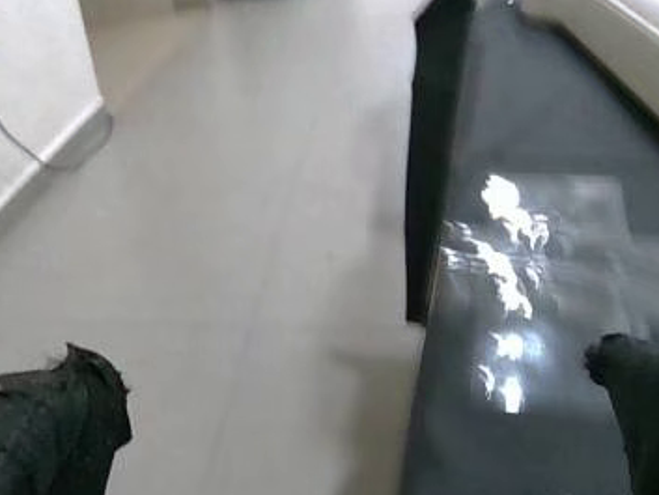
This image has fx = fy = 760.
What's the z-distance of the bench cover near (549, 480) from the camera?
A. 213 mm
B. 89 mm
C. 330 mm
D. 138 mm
A
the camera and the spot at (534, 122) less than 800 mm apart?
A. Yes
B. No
A
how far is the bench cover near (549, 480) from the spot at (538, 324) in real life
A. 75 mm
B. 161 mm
A
